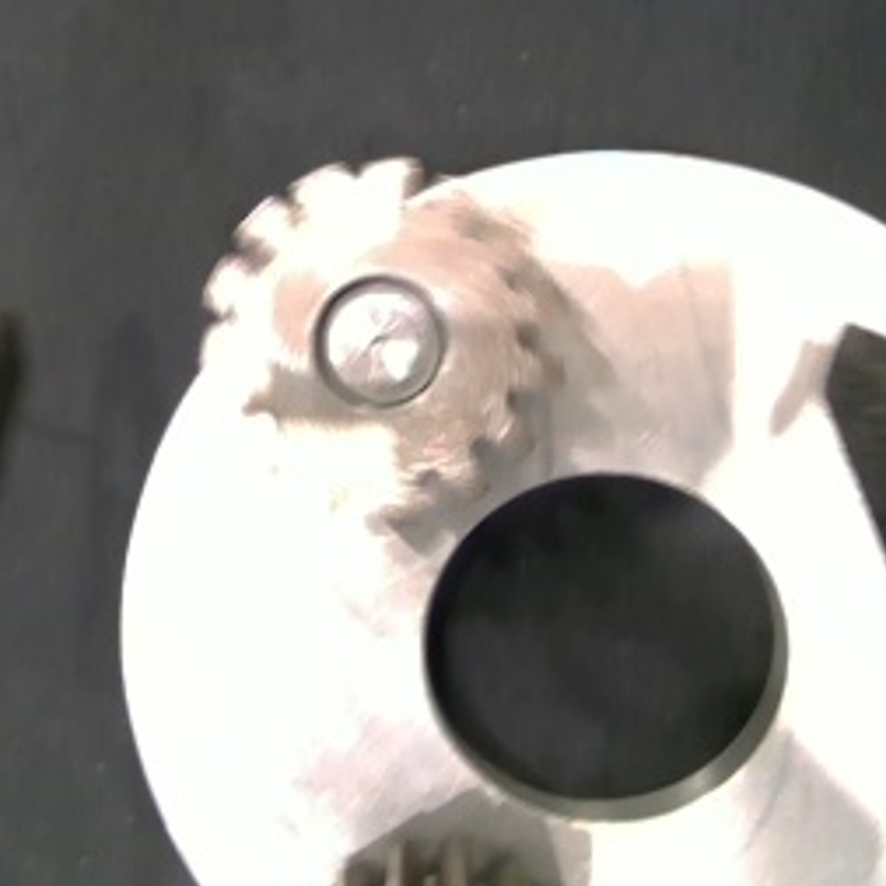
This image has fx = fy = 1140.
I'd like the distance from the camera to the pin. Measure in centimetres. 14.1
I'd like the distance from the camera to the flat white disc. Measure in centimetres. 16.4
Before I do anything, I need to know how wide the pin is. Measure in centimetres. 1.6
